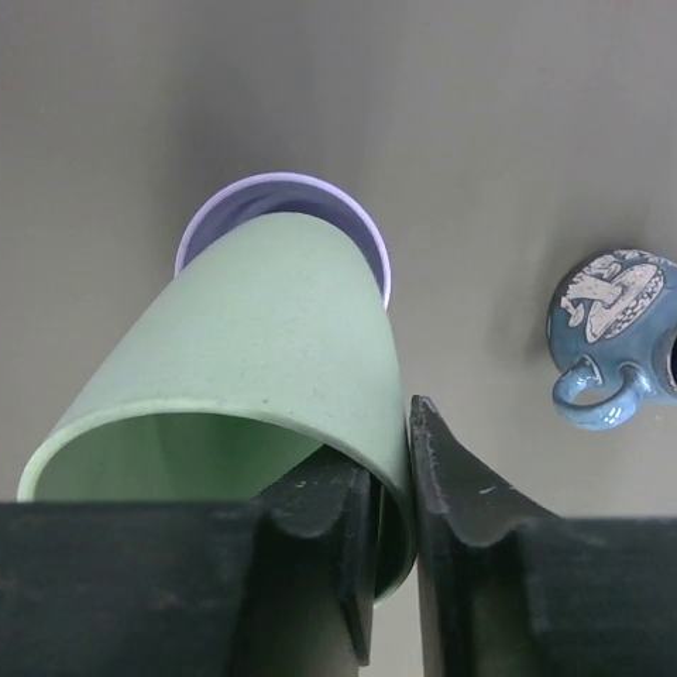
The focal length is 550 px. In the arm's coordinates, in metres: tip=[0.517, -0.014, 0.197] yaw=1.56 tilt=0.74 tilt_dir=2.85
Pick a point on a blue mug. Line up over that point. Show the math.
Blue mug: at (641, 330)
Spot straight below the gripper: (326, 326)
Offset right in the picture ≈ 0.154 m
Offset up in the picture ≈ 0.001 m
Picture right, in the arm's axes = (cos(yaw), sin(yaw)) = (cos(1.56), sin(1.56)) = (0.011, 1.000)
Picture up, in the arm's axes = (-sin(yaw), cos(yaw)) = (-1.000, 0.011)
Move = offset right · picture right + offset up · picture up = 0.154 · (0.011, 1.000) + 0.001 · (-1.000, 0.011) = (0.001, 0.154) m
New position = tip + move = (0.517, -0.014) + (0.001, 0.154) = (0.518, 0.140) m
Length of the move = √(0.001² + 0.154²) = 0.154 m
Lined up to begin with (within 0.02 m)? 0.154 ≥ 0.02, so no
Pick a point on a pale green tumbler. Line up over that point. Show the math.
Pale green tumbler: at (258, 363)
Spot straight below the gripper: (326, 326)
Offset right in the picture ≈ -0.034 m
Offset up in the picture ≈ 0.023 m (measured parallel to the ground, though from here the point appears below the landing spot)
Picture right, in the arm's axes = (cos(yaw), sin(yaw)) = (cos(1.56), sin(1.56)) = (0.011, 1.000)
Picture up, in the arm's axes = (-sin(yaw), cos(yaw)) = (-1.000, 0.011)
Move = offset right · picture right + offset up · picture up = -0.034 · (0.011, 1.000) + 0.023 · (-1.000, 0.011) = (-0.023, -0.034) m
New position = tip + move = (0.517, -0.014) + (-0.023, -0.034) = (0.494, -0.048) m
Length of the move = √((-0.023)² + (-0.034)²) = 0.041 m
Lined up to begin with (within 0.02 m)? 0.041 ≥ 0.02, so no
